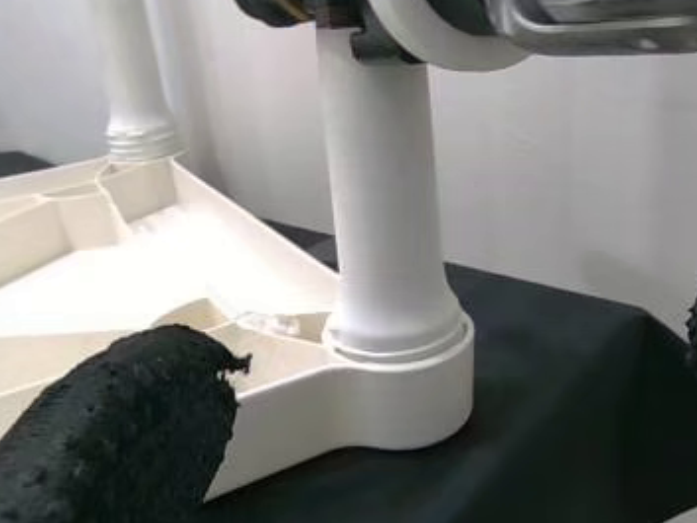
(1) Between the surface at 62,216 and the surface at 384,332, which is nearer the lens?
Solution: The surface at 384,332
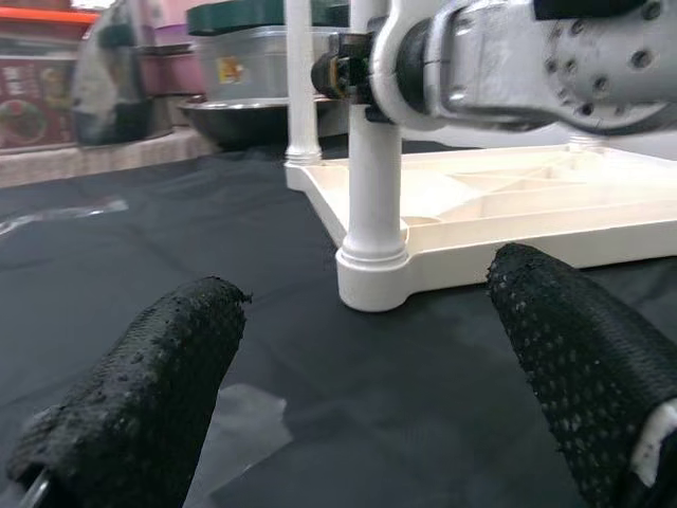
(2) Between the surface at 34,132 and the surface at 308,20, which is nearer the lens?
Solution: The surface at 308,20
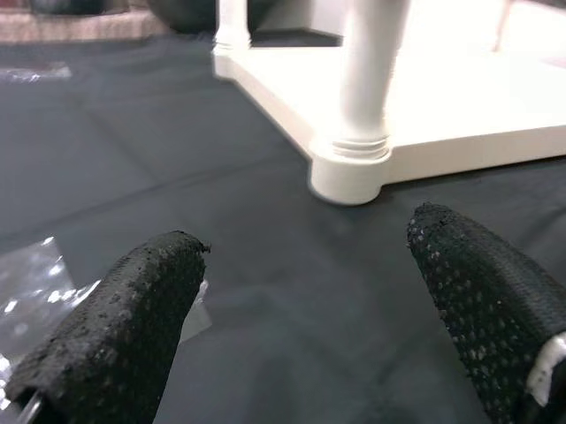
(3) Between the surface at 409,136 and the surface at 291,288, which is nearer the lens?
Solution: The surface at 291,288
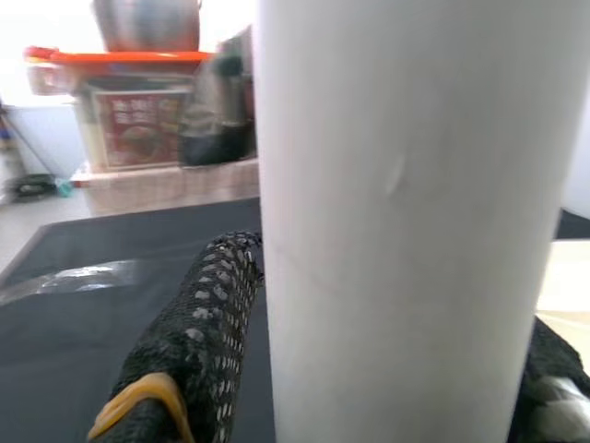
(4) Between the surface at 191,117 and the surface at 143,352, which is nearer the lens?
Solution: The surface at 143,352
